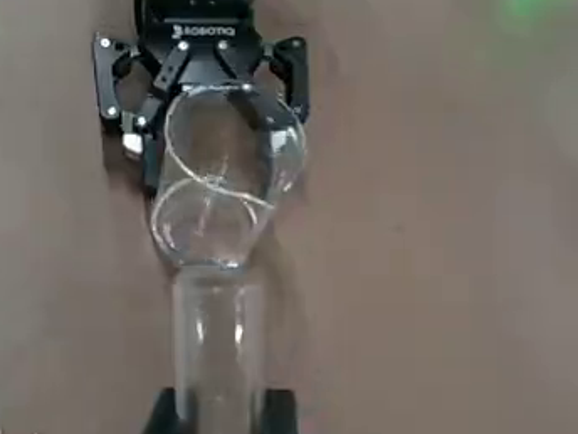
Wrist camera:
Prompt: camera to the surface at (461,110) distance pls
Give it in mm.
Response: Looks like 563 millimeters.

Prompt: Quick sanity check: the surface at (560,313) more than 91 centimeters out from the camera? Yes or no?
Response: no

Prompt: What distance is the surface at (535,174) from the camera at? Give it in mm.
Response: Looks like 547 millimeters.

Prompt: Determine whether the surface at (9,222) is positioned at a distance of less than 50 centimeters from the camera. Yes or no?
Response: yes

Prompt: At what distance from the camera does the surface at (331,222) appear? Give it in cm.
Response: Depth: 45.6 centimeters.

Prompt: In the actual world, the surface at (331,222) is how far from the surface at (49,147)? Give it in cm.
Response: Roughly 19.6 centimeters.

